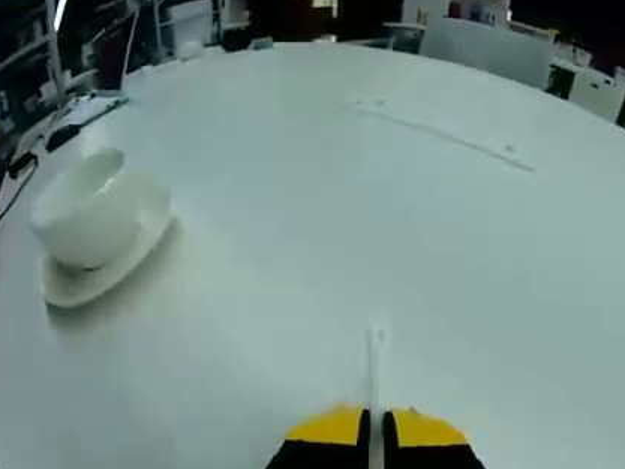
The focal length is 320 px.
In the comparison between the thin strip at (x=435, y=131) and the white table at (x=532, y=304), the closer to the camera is the white table.
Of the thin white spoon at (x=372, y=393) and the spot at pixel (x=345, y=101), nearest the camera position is the thin white spoon at (x=372, y=393).
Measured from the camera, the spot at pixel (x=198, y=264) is 0.222 m away.
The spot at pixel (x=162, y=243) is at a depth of 0.244 m.
